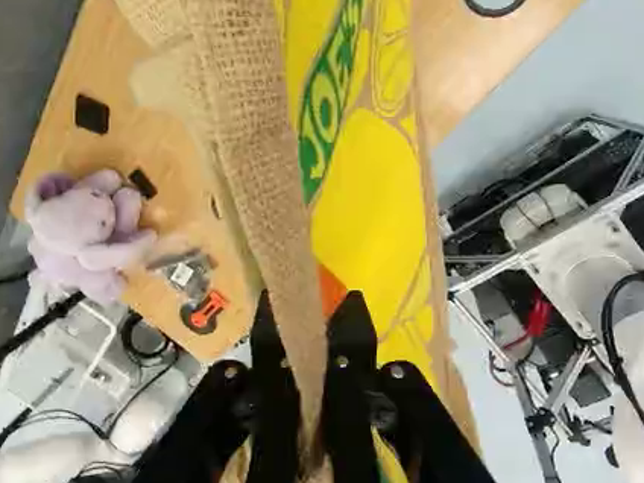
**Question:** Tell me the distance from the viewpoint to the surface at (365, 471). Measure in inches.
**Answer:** It's roughly 3.9in from the lens.

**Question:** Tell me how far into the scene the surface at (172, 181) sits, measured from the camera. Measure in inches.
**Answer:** The depth is 27.6in.

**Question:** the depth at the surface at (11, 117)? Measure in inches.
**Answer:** 26.1in from the camera.

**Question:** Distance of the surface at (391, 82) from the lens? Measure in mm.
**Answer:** 268mm or so.

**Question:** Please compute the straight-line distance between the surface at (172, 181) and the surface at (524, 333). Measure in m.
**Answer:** Straight line: 0.908m.

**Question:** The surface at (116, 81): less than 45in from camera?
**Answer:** Yes

